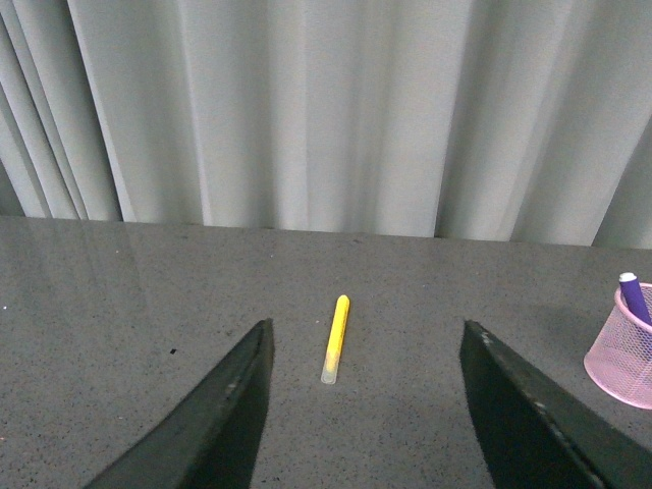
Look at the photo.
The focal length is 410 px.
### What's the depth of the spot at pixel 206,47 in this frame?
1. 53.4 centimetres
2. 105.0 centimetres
1.

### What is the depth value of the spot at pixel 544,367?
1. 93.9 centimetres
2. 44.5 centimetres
2.

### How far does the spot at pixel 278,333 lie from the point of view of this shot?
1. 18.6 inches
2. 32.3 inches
1.

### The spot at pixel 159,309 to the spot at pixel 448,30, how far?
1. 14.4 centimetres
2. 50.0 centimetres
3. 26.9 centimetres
2.

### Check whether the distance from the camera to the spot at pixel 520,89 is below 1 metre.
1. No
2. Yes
2.

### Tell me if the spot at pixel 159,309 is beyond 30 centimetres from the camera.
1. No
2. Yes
2.

